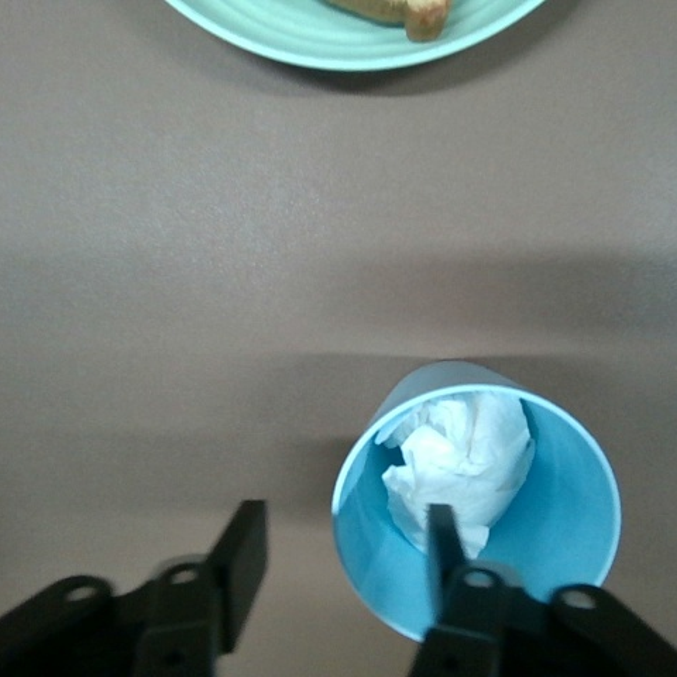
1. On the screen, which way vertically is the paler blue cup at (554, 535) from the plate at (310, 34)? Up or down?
down
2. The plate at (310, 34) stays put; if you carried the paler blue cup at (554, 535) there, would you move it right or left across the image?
left
